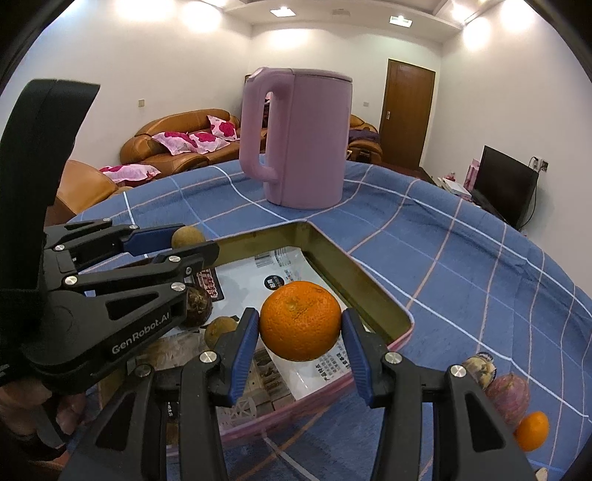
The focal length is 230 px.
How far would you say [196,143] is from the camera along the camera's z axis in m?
1.997

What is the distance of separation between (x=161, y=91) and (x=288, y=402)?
3.204 meters

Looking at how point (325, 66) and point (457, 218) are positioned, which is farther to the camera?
point (325, 66)

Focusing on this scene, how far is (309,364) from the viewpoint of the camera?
151mm

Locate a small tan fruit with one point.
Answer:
[218,331]

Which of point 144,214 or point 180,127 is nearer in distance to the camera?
point 144,214

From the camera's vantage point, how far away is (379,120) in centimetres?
337.8

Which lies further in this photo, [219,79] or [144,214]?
[219,79]

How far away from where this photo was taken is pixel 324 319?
4.29 inches

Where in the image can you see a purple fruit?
(509, 398)

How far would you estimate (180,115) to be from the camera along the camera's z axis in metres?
2.102

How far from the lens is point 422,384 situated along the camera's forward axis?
0.206 feet

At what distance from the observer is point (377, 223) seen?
32.1 cm

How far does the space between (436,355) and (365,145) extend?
3198mm

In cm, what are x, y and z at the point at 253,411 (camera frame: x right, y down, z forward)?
(-2.9, 10.1, 11.9)

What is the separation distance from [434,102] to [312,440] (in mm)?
4638

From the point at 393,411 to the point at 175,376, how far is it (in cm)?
7.5

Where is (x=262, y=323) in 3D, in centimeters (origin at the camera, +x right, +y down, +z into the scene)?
(-1.9, 3.6, 11.4)

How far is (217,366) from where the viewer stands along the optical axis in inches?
2.82
